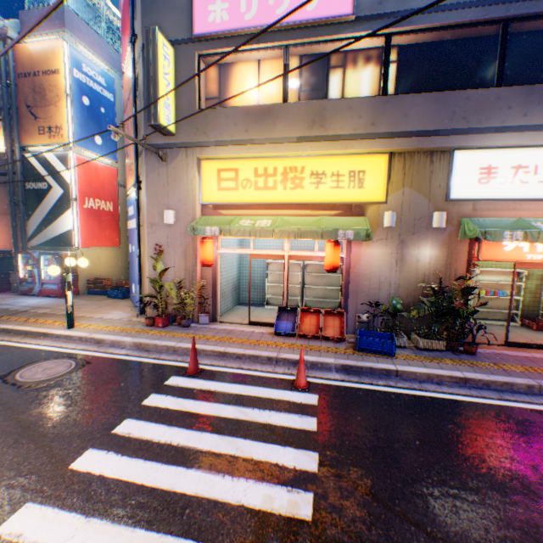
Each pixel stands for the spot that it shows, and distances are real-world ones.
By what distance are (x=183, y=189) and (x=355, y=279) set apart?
611 cm

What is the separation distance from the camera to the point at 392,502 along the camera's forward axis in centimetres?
319

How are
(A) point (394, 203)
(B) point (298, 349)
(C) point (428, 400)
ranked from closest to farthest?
(C) point (428, 400), (B) point (298, 349), (A) point (394, 203)

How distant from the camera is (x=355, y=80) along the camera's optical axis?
26.1 ft

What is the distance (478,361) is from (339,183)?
5.80m

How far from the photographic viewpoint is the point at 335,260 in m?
7.90

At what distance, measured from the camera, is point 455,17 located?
6816 millimetres

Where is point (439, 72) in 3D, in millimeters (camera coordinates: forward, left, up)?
(7566, -4670, 5545)

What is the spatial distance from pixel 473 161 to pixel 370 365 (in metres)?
5.97

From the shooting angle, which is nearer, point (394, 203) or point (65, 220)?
point (394, 203)

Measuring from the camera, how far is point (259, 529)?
2.86 m

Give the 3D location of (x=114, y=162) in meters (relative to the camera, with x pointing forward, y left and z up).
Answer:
(14.82, 8.59, 5.95)

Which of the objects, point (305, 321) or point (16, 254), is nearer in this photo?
point (305, 321)

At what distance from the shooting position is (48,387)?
545 centimetres

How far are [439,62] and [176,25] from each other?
25.5 ft

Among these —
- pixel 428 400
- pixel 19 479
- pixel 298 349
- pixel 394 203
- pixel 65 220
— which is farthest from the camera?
pixel 65 220

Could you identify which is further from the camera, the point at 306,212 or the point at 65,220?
the point at 65,220

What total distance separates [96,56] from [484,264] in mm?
19885

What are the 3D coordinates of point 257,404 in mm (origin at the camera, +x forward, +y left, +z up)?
(5047, 260, -2468)

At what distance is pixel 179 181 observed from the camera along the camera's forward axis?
8703 mm

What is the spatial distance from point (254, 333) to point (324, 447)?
456cm

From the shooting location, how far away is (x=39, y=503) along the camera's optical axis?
3.08 meters

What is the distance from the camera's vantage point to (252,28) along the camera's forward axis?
765 cm
